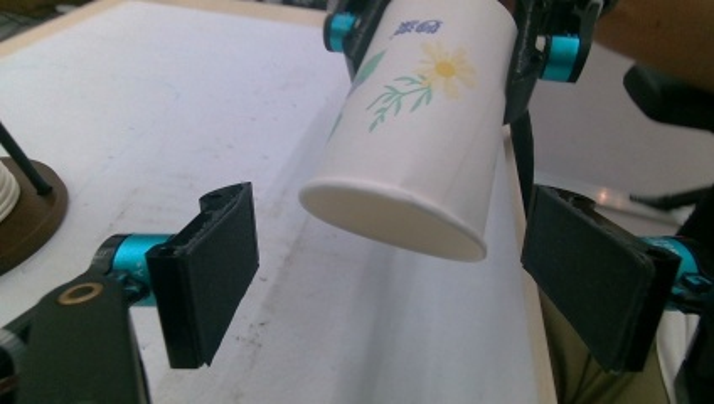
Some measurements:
what depth is the surface at (600, 275) at
Answer in centimeters. Reply in plain English.
Answer: Roughly 7.6 cm from the viewpoint.
I'd like the distance from the camera to the surface at (404, 186). Answer in centimeters. Reply in plain English.
Answer: Maybe 9.4 cm.
With the surface at (66, 329) as zero, what's the depth of the surface at (576, 371), in centimeters? Reply in plain English.
Answer: Something like 22.3 cm.
Estimate the distance between the camera and the surface at (583, 207). Answer in centimeters. Reply in plain English.
Answer: Approximately 8.5 cm.
farther from camera: the surface at (83, 26) or the surface at (327, 226)? Reply in plain English.
Answer: The surface at (83, 26) is further.
Find the distance between the surface at (66, 329) and the surface at (327, 226). Answer in centimeters. Reply in plain English.
Answer: Close to 19.3 cm.
Tell me the distance between the surface at (83, 26) and the surface at (600, 275). Answer in centimeters. Reply in plain English.
Answer: I get 57.0 cm.
